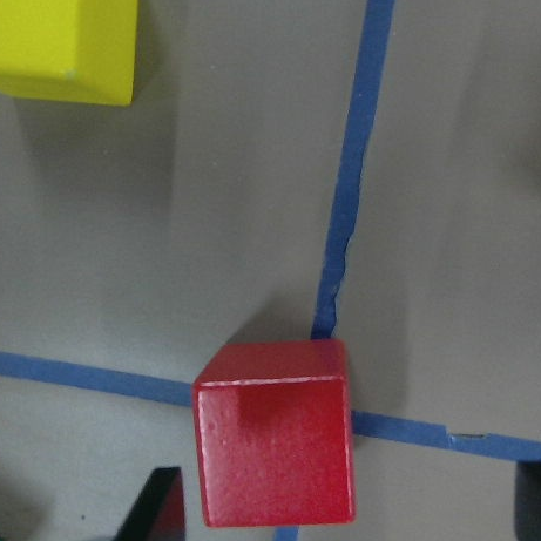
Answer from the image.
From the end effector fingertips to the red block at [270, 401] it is 32 mm.
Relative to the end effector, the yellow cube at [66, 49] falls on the left.
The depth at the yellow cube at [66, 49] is 161 mm.
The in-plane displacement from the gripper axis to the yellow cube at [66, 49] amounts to 83 mm left and 126 mm up.
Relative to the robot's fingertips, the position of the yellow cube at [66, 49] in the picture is higher.
